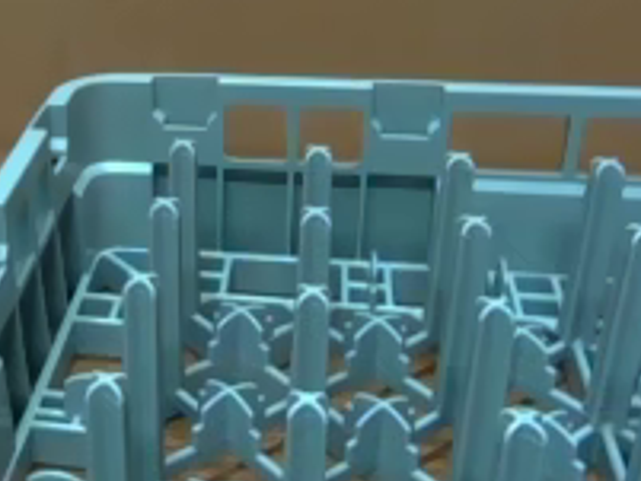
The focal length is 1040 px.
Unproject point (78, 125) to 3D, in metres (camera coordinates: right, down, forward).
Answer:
(-0.105, -0.050, 0.441)

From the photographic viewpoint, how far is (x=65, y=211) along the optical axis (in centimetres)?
43.7

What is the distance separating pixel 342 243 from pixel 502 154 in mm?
90

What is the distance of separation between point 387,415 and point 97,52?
12.50 inches

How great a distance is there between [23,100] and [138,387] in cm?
32.3

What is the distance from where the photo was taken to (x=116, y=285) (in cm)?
46.9

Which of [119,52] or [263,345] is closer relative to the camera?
[263,345]

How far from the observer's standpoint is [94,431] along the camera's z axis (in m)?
0.277

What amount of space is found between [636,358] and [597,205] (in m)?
0.074

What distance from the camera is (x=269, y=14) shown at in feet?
1.902

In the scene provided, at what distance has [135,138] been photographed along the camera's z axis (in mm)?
459

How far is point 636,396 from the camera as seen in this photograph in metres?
0.409

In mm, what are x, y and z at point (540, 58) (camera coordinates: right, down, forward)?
(113, -98, 589)

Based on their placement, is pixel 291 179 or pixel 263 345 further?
pixel 291 179

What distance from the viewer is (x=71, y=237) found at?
443mm

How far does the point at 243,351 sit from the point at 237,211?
0.087 m

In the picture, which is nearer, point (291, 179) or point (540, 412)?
point (540, 412)

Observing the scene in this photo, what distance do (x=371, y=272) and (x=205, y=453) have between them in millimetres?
130

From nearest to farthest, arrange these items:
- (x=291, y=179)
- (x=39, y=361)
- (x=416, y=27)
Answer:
(x=39, y=361), (x=291, y=179), (x=416, y=27)

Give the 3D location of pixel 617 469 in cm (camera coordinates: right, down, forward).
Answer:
(9.6, 7.7, 38.2)

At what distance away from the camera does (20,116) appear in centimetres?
61.2

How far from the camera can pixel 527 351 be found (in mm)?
422

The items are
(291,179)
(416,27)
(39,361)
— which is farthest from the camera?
(416,27)
